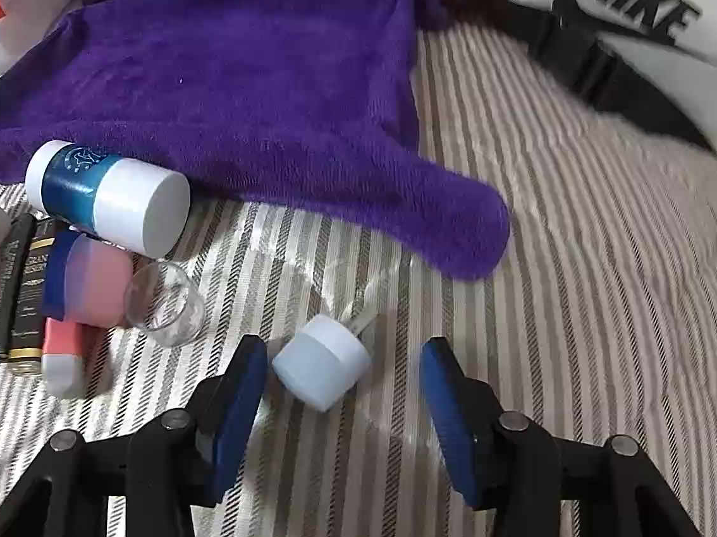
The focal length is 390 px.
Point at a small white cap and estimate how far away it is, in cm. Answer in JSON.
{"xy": [322, 360], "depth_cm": 10.6}
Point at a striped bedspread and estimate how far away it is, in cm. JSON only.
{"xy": [645, 303], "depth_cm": 13.0}
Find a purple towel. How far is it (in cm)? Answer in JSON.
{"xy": [270, 90], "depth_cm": 20.7}
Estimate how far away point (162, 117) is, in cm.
19.9
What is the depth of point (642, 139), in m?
0.20
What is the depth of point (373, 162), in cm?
12.7
